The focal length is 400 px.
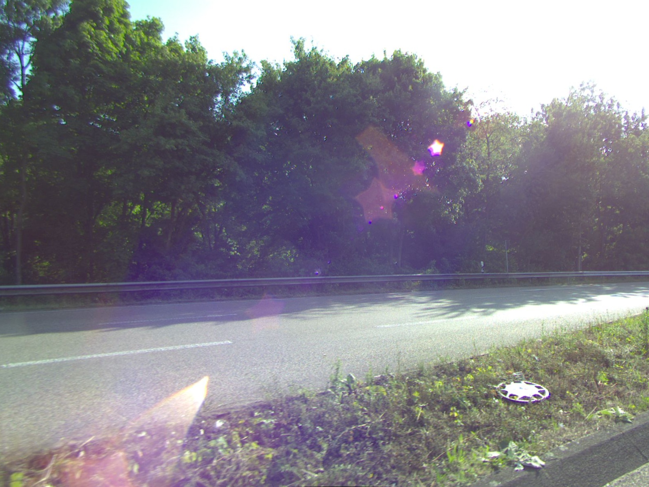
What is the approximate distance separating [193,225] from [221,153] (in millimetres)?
6673

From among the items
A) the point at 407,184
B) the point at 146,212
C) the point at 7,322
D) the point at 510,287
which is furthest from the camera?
the point at 407,184

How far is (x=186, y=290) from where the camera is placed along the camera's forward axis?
645 inches

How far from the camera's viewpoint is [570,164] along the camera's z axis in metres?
25.4

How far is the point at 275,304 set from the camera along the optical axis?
11959 mm

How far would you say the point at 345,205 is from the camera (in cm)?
2075

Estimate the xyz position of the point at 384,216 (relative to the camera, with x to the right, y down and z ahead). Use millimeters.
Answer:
(3316, -1424, 21713)

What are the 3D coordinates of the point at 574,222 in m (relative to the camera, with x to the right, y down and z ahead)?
(21.06, -1.70, 32.71)

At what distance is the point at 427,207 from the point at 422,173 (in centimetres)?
216

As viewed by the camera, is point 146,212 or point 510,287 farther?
point 146,212

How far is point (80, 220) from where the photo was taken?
20.4 m

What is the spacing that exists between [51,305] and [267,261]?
9919mm

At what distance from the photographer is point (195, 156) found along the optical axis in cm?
1536

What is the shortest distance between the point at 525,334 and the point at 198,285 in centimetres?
1136

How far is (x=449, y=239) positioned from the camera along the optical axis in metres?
29.7

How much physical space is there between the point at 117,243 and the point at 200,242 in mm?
7651

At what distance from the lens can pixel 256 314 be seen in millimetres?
9668

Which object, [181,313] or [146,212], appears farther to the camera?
[146,212]

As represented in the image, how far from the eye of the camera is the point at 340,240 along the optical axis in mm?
21823

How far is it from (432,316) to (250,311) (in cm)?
462

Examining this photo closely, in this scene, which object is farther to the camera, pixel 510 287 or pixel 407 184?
pixel 407 184

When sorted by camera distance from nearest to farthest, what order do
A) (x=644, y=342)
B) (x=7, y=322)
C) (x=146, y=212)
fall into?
1. (x=644, y=342)
2. (x=7, y=322)
3. (x=146, y=212)

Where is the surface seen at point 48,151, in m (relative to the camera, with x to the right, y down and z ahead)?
(-9.57, -3.05, 14.30)
